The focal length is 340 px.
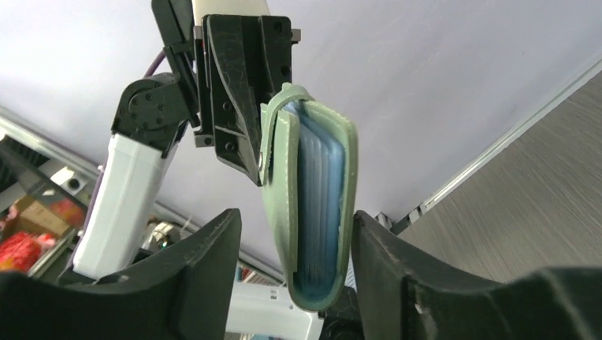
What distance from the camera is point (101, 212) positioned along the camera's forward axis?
360mm

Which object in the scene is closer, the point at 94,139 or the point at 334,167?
the point at 334,167

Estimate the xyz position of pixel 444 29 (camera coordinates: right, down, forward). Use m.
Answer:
(0.237, -0.232, 0.562)

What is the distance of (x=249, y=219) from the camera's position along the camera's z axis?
30.63 inches

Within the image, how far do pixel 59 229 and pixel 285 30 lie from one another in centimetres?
427.1

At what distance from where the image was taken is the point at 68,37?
1.945 feet

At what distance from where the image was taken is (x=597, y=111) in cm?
45.4

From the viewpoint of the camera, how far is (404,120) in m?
0.65

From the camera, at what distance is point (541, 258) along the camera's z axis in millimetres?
404

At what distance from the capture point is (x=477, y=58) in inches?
22.93

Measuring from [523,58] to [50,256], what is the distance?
428.5 centimetres

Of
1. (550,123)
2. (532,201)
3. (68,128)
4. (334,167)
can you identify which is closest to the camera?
(334,167)

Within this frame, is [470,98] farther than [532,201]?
Yes

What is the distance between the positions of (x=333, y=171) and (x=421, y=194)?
0.67m

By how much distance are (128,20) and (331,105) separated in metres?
0.38

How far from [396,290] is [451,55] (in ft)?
1.96

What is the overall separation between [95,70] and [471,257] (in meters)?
0.71

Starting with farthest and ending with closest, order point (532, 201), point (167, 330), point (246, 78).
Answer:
1. point (532, 201)
2. point (246, 78)
3. point (167, 330)

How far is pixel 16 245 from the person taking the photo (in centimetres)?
329.4

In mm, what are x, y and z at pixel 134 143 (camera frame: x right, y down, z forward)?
(-163, -26, 333)

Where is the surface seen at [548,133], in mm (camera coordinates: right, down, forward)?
(366, -54, 500)

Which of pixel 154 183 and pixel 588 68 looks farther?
pixel 588 68

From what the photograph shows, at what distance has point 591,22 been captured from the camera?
1.784ft
